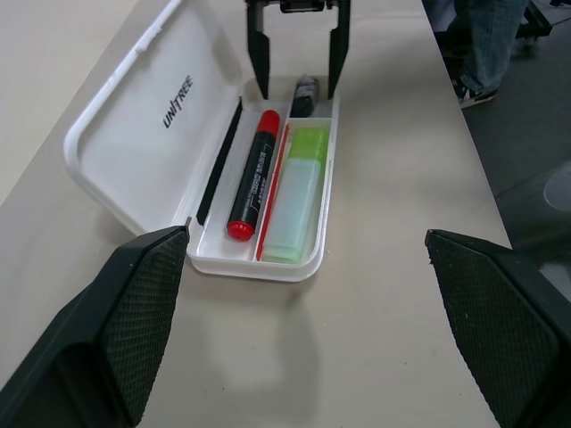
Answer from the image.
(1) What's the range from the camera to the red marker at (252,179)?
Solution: about 0.24 meters
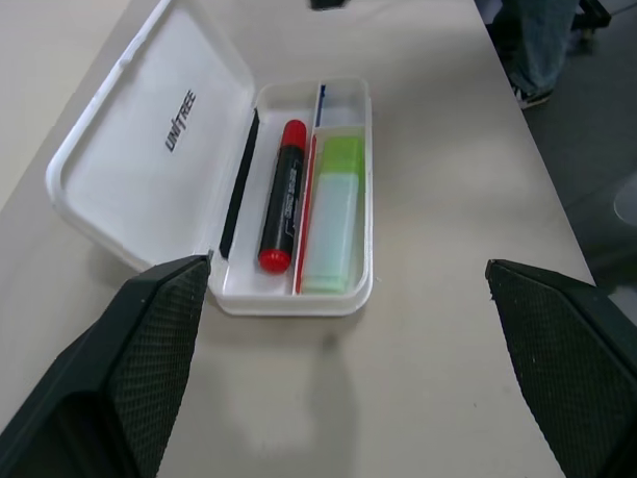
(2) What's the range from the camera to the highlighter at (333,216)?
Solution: about 0.22 meters
